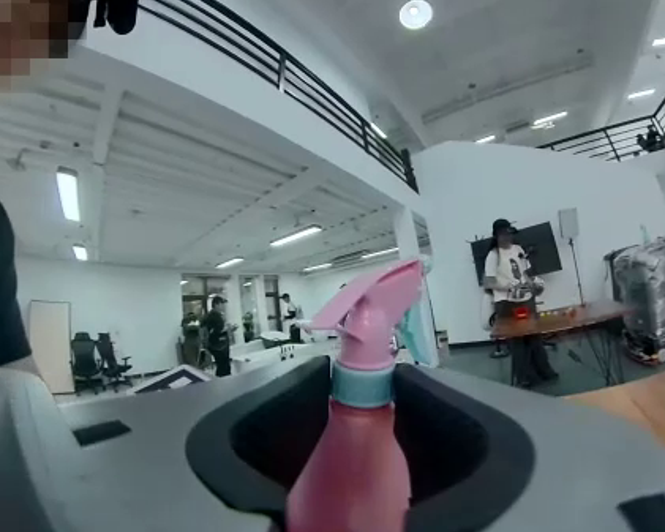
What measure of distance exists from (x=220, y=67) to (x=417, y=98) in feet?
14.40

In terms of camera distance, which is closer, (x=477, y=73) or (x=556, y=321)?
(x=556, y=321)

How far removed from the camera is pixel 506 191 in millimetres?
2727

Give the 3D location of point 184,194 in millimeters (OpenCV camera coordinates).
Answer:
(-1724, -777, 2498)

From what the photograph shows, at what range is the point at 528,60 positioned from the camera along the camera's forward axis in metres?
2.69

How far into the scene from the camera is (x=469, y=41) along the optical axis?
2674 mm

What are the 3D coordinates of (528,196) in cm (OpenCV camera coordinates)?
(265.6, -91.9, 251.2)

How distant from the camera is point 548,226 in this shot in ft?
7.46

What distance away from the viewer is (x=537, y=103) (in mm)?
3593

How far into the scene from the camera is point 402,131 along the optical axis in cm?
479.5

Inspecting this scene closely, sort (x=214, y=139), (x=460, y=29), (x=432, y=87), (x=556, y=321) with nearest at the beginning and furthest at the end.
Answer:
(x=556, y=321) < (x=214, y=139) < (x=460, y=29) < (x=432, y=87)

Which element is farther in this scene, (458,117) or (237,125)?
(458,117)

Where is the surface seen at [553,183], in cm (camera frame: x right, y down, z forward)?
(293.1, -106.0, 225.8)

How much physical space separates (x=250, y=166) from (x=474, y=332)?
12.186 feet

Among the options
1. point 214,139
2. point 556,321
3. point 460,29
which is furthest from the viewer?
point 460,29

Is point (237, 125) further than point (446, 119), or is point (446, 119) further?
point (446, 119)

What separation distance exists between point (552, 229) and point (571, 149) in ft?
8.45

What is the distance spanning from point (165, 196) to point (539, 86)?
23.369ft

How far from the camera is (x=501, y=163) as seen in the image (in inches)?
108.28

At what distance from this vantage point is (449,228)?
11.170 feet

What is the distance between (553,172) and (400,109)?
3.11 m

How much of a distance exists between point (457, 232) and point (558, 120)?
4.95 m

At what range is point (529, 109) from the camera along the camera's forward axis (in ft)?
12.58
